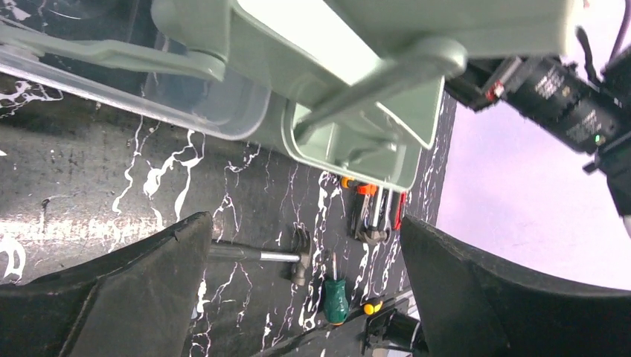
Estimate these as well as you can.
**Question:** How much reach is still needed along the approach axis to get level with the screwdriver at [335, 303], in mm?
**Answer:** about 70 mm

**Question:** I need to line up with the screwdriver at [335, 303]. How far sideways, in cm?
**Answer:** 3.8 cm to the right

